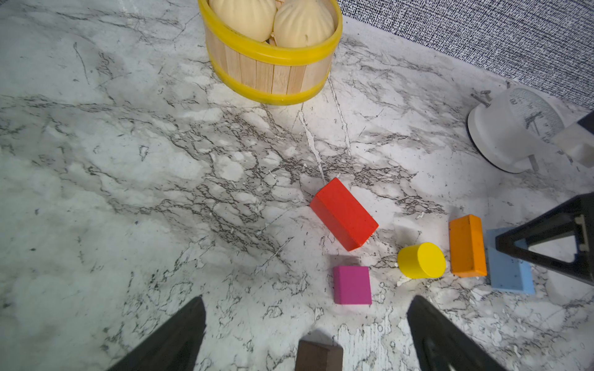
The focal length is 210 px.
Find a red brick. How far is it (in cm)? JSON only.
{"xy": [347, 219], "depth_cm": 19.1}
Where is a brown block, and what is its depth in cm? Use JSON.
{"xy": [318, 357], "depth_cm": 15.8}
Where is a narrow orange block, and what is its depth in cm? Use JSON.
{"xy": [467, 246], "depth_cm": 21.6}
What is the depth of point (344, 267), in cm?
18.8
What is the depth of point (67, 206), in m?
0.17
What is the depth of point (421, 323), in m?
0.08
